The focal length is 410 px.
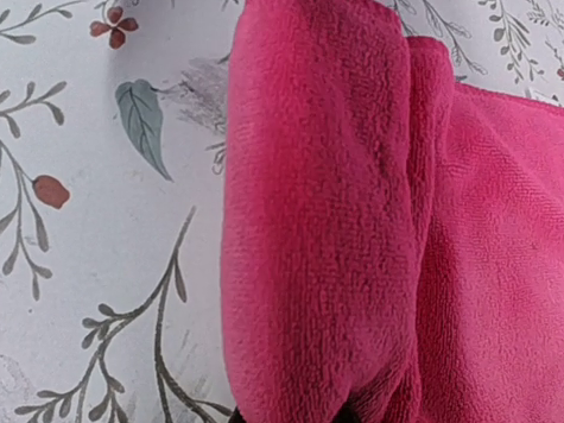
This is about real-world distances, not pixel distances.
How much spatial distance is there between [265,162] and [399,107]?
3.6 cm

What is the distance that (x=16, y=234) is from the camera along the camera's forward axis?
92 millimetres

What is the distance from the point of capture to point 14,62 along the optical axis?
9.7cm

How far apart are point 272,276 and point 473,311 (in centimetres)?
7.7

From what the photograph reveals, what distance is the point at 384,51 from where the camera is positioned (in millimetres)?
91

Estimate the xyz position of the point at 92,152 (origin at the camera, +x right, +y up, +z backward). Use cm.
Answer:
(-5.2, 1.6, -10.2)

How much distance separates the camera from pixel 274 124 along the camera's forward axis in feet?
0.271

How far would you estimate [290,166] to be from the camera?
0.265 ft

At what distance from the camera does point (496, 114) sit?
5.61 inches

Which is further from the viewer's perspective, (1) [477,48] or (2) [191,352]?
(1) [477,48]

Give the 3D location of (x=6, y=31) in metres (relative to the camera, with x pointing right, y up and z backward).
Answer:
(-0.086, 0.055, -0.097)

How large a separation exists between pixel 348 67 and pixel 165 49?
60mm

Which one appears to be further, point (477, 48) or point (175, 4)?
point (477, 48)

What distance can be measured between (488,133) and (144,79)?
120mm

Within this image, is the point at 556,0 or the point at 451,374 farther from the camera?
the point at 556,0

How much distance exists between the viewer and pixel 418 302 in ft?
0.371

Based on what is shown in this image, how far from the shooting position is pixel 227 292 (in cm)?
8.4

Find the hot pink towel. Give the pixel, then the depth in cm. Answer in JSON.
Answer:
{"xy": [323, 238], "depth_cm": 7.9}
